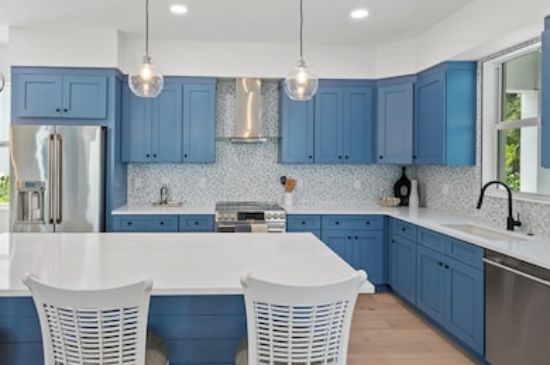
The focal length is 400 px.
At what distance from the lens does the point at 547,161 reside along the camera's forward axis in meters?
2.69

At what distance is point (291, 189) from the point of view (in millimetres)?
4746

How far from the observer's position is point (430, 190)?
15.3 feet

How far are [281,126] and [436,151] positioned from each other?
164 centimetres

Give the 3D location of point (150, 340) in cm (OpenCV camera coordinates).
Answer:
(-56, 70, 179)

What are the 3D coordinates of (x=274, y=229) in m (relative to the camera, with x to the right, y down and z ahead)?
(-0.03, 0.46, 4.12)

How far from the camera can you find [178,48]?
169 inches

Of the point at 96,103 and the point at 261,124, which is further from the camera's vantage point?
the point at 261,124

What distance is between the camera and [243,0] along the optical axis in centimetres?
323

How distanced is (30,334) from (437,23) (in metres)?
4.08

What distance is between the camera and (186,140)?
14.2 feet

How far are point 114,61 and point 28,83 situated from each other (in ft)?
2.86

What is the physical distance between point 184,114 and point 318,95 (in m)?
1.53

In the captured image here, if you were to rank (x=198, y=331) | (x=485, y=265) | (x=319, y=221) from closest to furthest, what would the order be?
(x=198, y=331), (x=485, y=265), (x=319, y=221)

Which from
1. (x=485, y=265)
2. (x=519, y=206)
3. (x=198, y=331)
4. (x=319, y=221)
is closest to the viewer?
(x=198, y=331)

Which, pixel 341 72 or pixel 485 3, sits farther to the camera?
pixel 341 72

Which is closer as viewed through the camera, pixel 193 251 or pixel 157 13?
pixel 193 251

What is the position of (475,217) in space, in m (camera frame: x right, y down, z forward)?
(1.84, 0.31, 3.94)

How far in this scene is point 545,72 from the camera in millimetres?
2664

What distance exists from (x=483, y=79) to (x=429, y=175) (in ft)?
4.05

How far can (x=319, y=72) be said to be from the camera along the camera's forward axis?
4616 millimetres

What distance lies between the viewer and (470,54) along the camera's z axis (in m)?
3.61

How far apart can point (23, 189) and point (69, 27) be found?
64.9 inches
